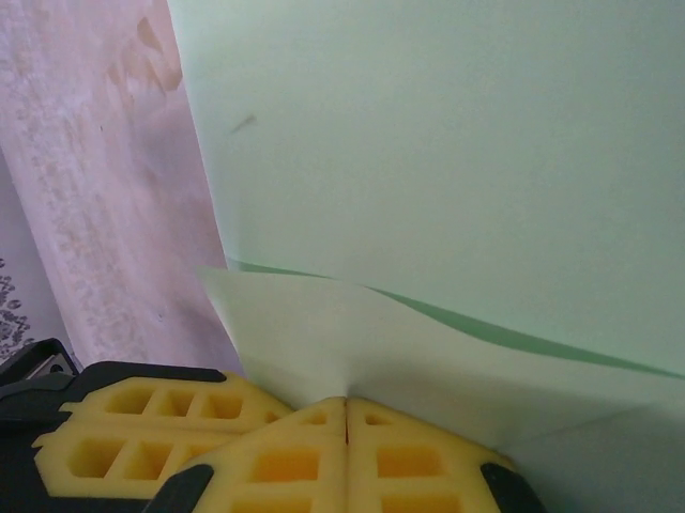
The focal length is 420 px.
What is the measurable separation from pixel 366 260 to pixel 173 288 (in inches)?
4.45

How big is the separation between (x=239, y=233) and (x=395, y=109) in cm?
5.9

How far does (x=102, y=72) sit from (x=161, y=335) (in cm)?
11.5

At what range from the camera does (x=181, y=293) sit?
158 mm

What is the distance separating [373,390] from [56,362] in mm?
119

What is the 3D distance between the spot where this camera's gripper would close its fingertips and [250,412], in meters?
0.03

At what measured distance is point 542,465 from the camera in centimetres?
6.1

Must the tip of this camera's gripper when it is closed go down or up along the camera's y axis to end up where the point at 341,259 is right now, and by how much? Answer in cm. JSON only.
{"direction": "up", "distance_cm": 3.6}

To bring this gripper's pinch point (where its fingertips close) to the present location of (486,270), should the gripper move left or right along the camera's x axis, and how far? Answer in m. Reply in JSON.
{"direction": "right", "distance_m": 0.019}

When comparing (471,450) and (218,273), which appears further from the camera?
(218,273)

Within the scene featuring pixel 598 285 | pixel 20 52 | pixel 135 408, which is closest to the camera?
pixel 598 285

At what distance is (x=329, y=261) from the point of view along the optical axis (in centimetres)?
8.2

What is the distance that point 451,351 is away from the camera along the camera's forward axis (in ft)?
0.22

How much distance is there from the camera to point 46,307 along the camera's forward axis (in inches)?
22.74

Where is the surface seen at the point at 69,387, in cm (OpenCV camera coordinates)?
(-7.2, 3.3, 11.0)

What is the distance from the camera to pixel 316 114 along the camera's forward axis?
74 millimetres

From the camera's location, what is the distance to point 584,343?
5.1 centimetres

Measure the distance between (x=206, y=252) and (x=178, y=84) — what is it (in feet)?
0.16

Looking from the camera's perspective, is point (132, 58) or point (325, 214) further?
point (132, 58)

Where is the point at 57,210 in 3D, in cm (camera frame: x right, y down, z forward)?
(-22.0, -3.9, 32.1)

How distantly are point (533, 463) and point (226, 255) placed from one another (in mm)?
88

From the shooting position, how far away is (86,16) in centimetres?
14.5

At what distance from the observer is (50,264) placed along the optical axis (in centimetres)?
46.5

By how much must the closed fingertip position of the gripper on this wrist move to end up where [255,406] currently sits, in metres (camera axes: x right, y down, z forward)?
(-0.024, 0.003, 0.017)

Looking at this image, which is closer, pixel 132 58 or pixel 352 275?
pixel 352 275

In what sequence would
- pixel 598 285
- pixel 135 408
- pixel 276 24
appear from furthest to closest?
pixel 135 408 → pixel 276 24 → pixel 598 285

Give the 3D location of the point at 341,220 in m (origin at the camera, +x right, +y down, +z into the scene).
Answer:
(0.000, -0.007, 0.076)
